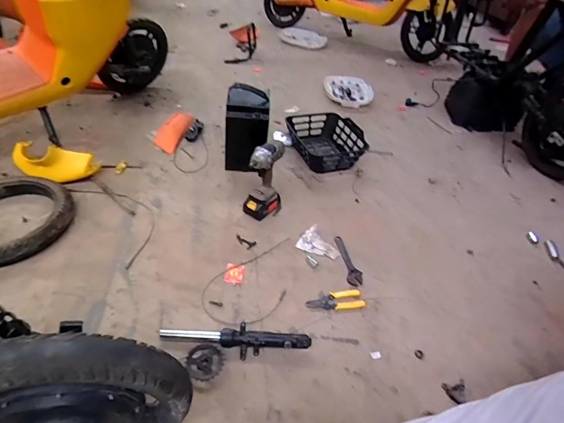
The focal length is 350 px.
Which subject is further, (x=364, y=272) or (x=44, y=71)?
(x=44, y=71)

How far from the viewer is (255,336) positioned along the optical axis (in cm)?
83.6

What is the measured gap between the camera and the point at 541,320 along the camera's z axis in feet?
3.38

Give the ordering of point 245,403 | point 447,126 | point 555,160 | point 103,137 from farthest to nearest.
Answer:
1. point 447,126
2. point 555,160
3. point 103,137
4. point 245,403

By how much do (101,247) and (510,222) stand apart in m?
1.45

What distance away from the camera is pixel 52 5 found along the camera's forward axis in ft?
3.74

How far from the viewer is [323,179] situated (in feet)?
4.70

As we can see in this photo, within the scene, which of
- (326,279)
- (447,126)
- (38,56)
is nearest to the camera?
(326,279)

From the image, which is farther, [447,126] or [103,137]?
[447,126]

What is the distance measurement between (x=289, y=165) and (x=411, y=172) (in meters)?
0.57

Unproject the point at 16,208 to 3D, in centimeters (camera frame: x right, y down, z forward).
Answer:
(-87.1, -0.9, 111.6)

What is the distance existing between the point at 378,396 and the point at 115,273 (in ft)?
2.46

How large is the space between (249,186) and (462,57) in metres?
1.77

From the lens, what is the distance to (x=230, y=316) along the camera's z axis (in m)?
0.92

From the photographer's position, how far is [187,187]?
1309mm

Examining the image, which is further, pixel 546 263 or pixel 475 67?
pixel 475 67

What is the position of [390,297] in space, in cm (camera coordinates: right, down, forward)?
(30.8, 24.6, 101.5)

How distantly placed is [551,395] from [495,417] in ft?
0.10

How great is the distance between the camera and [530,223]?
1.38 metres

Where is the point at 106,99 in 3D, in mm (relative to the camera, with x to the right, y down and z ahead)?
(-877, -560, 1716)

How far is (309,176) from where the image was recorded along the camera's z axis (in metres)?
1.44

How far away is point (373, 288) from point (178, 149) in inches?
38.08

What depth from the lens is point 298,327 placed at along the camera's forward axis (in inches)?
36.01
